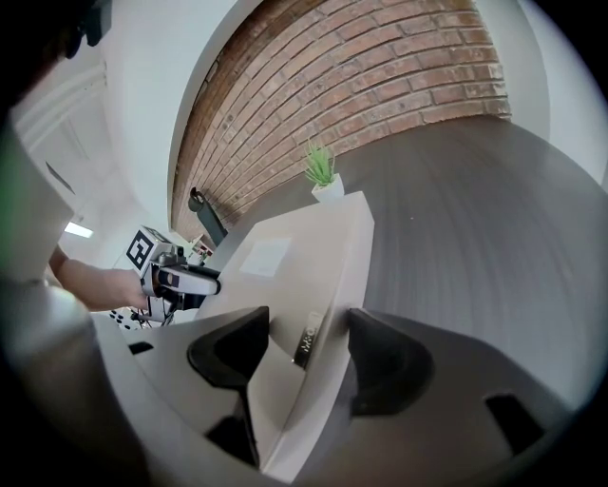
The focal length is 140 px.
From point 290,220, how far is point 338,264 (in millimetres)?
128

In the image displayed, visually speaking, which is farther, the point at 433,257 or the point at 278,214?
the point at 278,214

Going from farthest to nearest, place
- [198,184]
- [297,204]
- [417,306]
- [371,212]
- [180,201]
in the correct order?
[180,201] → [198,184] → [297,204] → [371,212] → [417,306]

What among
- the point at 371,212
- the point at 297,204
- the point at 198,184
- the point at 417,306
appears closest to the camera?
the point at 417,306

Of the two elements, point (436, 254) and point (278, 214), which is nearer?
point (436, 254)

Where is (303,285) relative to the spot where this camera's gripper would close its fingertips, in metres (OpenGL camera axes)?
(0.003, 0.018, -0.002)

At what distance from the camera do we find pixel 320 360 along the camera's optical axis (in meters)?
0.074

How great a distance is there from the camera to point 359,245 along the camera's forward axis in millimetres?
137

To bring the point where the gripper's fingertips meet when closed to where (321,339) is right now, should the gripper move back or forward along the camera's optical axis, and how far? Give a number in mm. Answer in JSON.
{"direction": "back", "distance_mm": 27}

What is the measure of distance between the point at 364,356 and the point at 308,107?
26.19 inches

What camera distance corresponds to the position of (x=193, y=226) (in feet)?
6.642

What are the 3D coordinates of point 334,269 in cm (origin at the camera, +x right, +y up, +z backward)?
(1.9, -2.2, -10.5)

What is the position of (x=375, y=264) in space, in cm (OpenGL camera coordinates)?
(7.9, -2.9, -16.1)

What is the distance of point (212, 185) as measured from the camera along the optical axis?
3.327 feet

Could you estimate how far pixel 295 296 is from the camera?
0.348 feet

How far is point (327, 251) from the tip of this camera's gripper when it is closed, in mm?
54

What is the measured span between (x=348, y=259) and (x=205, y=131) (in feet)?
3.436

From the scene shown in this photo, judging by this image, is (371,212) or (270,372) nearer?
(270,372)

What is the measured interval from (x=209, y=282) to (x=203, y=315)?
0.171 ft

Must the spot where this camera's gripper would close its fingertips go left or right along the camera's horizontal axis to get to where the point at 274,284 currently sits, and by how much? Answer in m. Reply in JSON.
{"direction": "left", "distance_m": 0.024}

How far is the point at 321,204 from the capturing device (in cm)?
19.4

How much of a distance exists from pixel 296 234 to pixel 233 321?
124mm

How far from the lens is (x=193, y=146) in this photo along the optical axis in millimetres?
732

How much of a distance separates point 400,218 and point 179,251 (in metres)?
0.394

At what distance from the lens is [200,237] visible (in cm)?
214.5

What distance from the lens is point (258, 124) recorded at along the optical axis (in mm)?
528

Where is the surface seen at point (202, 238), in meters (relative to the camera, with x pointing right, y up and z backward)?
(-1.863, 0.037, -2.189)
